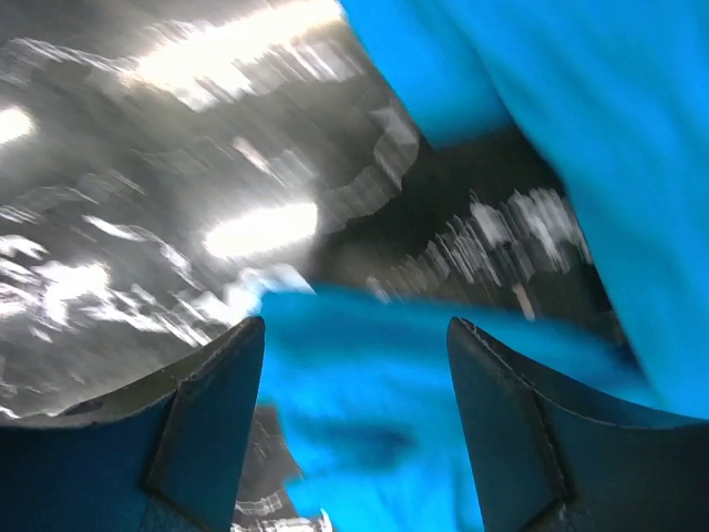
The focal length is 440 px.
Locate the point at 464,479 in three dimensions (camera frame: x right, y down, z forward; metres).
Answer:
(0.045, 0.088, 0.181)

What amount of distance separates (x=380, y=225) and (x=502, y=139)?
56mm

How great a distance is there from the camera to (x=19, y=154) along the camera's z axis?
181 millimetres

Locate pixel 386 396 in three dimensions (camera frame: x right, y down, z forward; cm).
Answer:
(1.2, 5.4, 18.5)

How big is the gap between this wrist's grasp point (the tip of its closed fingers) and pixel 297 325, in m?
0.038

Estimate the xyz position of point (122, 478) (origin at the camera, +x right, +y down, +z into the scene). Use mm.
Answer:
(-34, 30, 62)

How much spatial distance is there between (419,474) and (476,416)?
8.6cm

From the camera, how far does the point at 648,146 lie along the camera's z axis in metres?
0.142

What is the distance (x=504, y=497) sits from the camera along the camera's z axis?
0.308 ft

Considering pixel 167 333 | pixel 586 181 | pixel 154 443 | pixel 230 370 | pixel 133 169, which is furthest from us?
pixel 167 333

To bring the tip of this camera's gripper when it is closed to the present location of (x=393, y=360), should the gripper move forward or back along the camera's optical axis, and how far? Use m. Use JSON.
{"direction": "forward", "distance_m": 0.032}

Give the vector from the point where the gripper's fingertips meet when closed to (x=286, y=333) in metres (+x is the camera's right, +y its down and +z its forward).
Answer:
(-0.028, 0.006, 0.029)

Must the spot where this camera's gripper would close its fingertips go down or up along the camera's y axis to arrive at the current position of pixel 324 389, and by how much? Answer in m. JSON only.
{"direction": "down", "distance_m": 0.033}

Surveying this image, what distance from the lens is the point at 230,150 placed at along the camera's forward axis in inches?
6.78

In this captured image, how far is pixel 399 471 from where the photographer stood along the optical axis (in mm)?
188

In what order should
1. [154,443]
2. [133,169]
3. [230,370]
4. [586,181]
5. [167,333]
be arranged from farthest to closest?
[167,333] → [133,169] → [586,181] → [230,370] → [154,443]

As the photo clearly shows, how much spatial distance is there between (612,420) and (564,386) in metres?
0.023

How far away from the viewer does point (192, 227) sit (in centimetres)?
18.4

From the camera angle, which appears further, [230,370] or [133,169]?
[133,169]

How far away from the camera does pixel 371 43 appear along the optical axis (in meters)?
0.150

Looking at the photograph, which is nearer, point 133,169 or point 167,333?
point 133,169

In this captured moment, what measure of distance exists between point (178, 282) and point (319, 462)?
103 mm

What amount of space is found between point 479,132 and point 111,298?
17.6 centimetres

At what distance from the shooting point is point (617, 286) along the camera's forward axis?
0.160 metres

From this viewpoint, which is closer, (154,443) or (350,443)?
(154,443)

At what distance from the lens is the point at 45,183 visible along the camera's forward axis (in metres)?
0.184

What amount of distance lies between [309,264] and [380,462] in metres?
0.092
